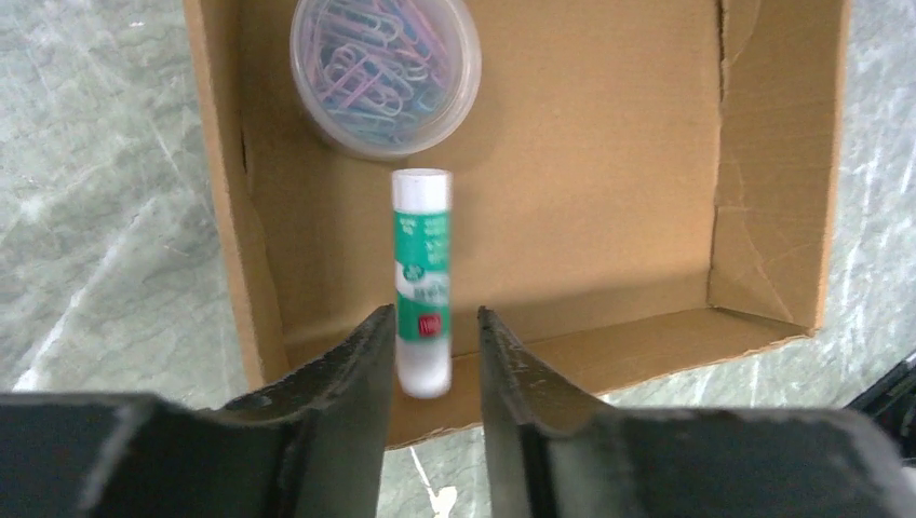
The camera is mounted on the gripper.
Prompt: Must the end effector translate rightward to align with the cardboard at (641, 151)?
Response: Yes

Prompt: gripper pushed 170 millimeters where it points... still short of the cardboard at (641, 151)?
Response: No

